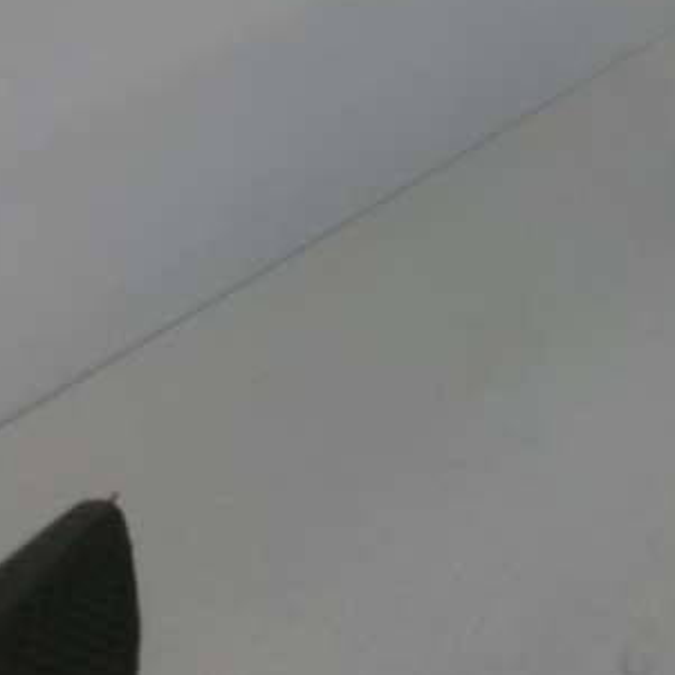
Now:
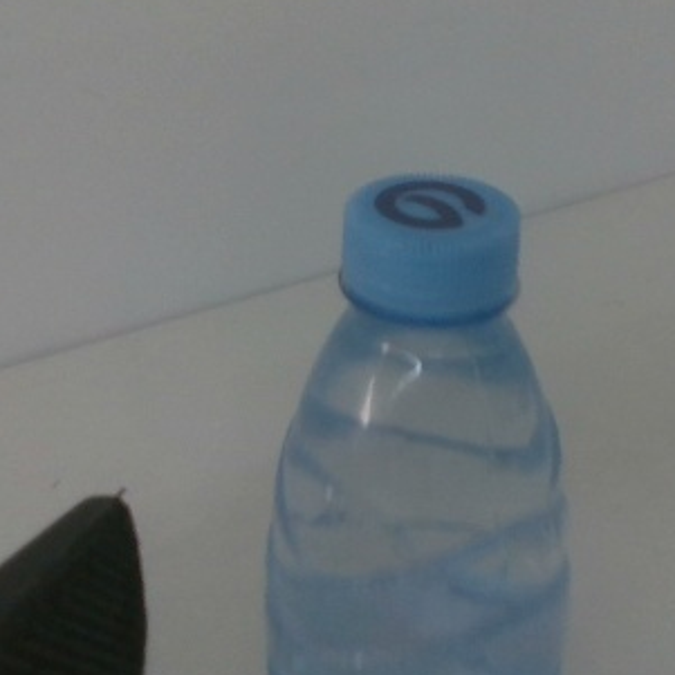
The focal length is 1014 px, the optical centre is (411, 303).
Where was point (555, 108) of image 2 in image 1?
[503, 59]
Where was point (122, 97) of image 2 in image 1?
[227, 157]
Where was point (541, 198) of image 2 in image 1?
[504, 115]
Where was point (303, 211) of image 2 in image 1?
[346, 179]
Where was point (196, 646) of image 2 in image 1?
[343, 470]
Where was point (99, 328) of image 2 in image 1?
[237, 280]
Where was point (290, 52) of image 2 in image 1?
[320, 95]
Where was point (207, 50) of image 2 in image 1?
[271, 113]
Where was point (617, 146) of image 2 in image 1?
[555, 64]
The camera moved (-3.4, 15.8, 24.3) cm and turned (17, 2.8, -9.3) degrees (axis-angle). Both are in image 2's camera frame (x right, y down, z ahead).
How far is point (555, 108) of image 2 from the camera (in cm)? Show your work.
Same point in image 1: (503, 59)
Lens distortion: small
Without the rotation = (503, 59) rotated by (-17, -2.8, 9.3) degrees = (464, 377)
Disparity in y = 377 - 108 = 269 px
Pixels from centre = 377 - 303 = 74 px
Depth = (focal length · move down - pixels from centre · move ahead) / disparity = (1014 · 15.8 - 74 · 24.3) / 269 = (16021.2 - 1798.2) / 269 = 14223 / 269 = 52.9 cm
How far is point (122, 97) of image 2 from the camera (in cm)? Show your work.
Same point in image 1: (227, 157)
Lens distortion: small
Without the rotation = (227, 157) rotated by (-17, -2.8, 9.3) degrees = (177, 427)
Disparity in y = 427 - 97 = 330 px
Pixels from centre = 427 - 303 = 124 px
Depth = (focal length · move down - pixels from centre · move ahead) / disparity = (1014 · 15.8 - 124 · 24.3) / 330 = (16021.2 - 3013.2) / 330 = 13008 / 330 = 39.4 cm
